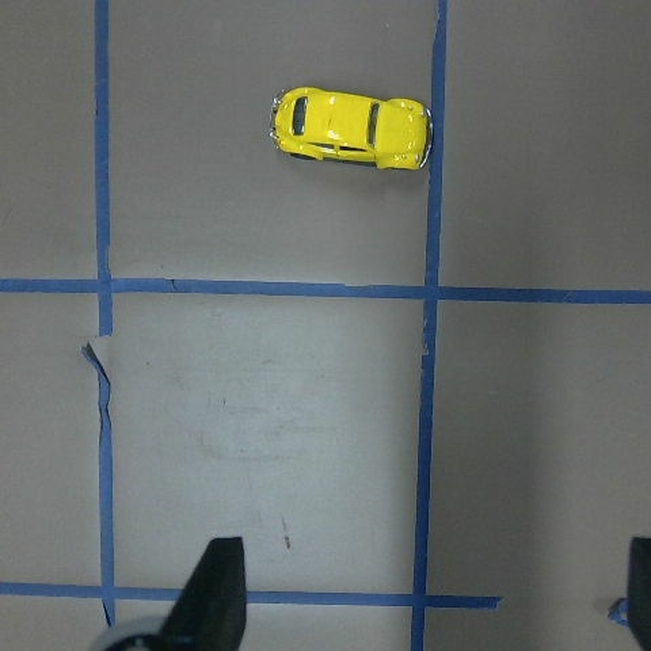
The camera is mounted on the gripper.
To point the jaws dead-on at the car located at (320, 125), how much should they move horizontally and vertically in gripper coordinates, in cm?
5.5 to the left and 16.5 up
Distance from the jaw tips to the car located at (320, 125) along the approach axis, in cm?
28.1
